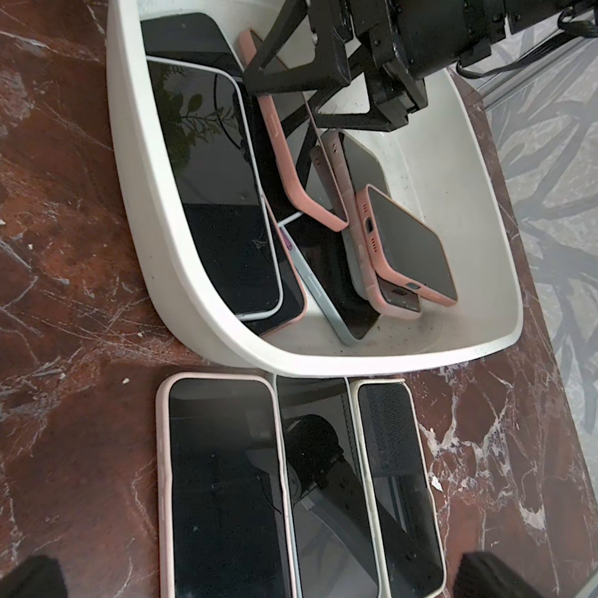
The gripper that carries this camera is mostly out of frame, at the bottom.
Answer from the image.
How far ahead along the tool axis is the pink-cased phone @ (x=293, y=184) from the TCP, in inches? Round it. 9
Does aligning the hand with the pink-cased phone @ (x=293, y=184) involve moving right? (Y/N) Y
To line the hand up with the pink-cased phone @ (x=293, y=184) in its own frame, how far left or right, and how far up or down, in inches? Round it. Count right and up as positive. (1, 2)
